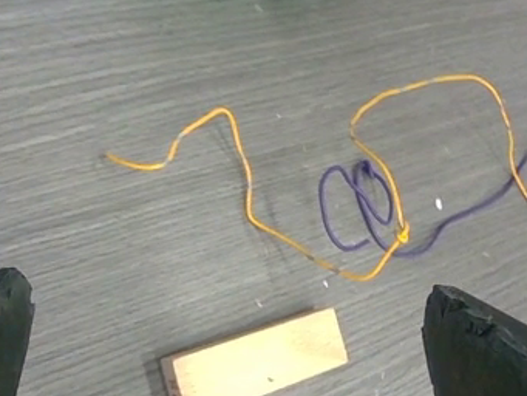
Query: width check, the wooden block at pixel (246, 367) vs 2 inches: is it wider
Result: No
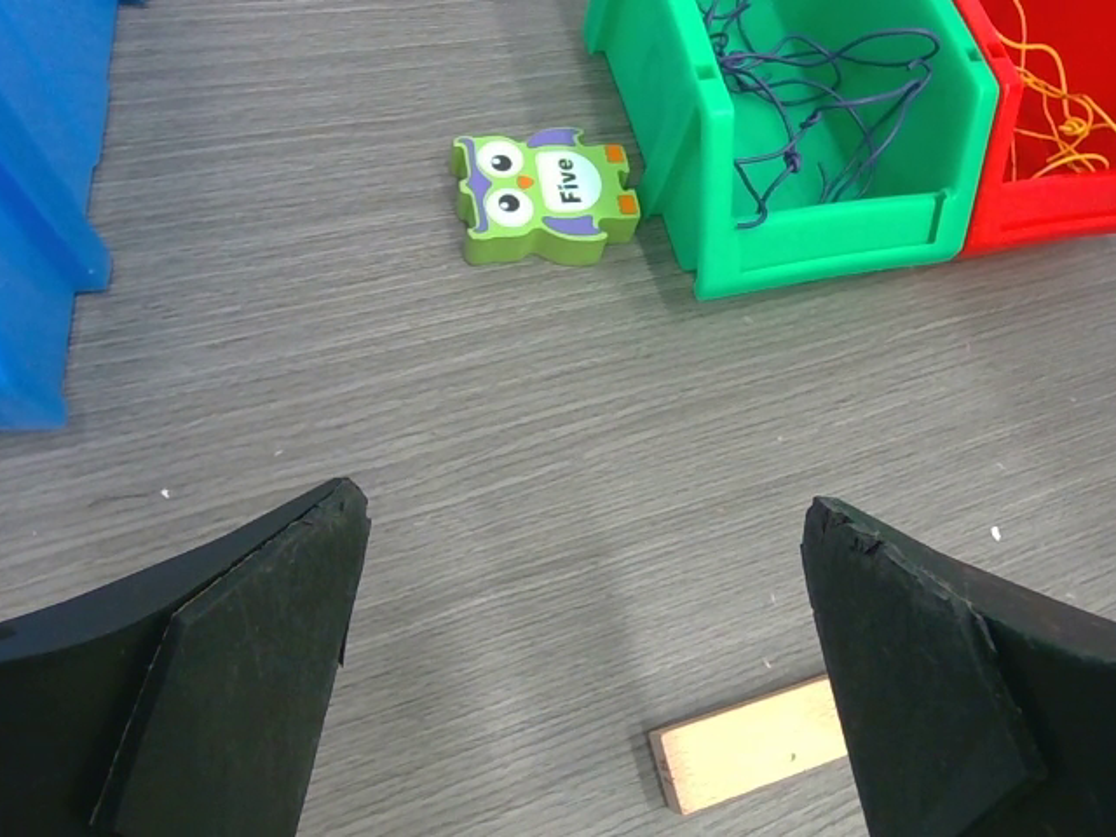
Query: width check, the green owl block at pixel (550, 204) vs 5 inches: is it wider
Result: No
